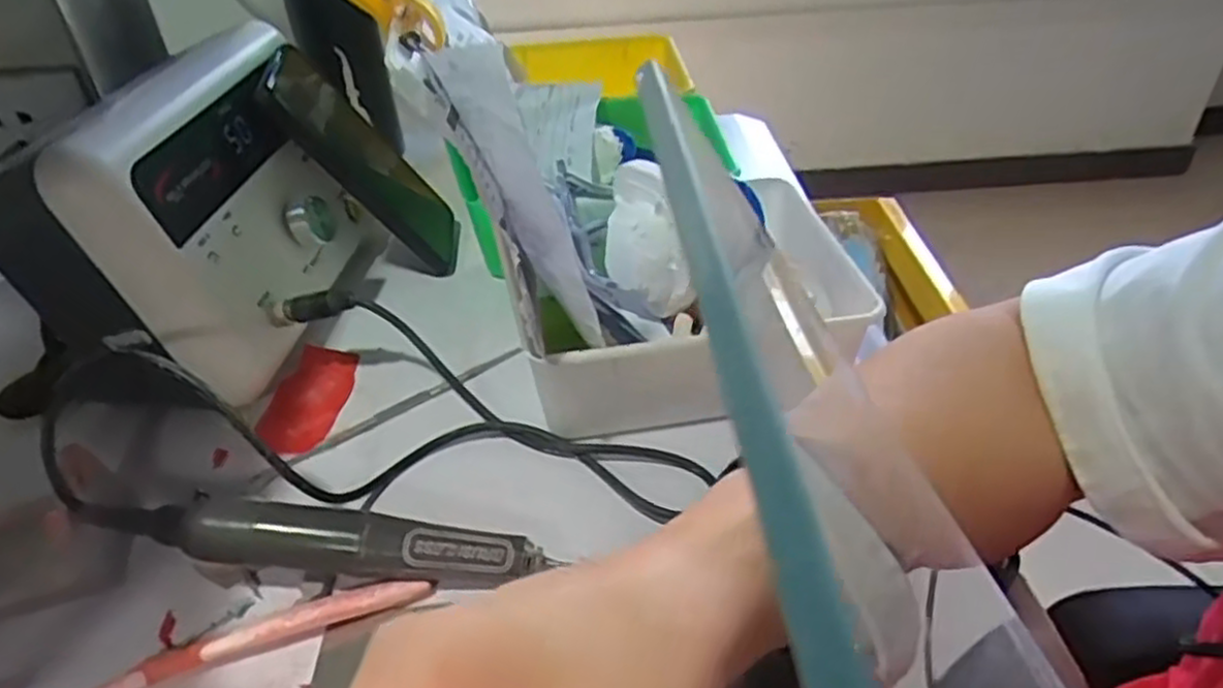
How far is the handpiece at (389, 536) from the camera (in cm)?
33.3
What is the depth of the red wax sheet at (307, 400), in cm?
43.5
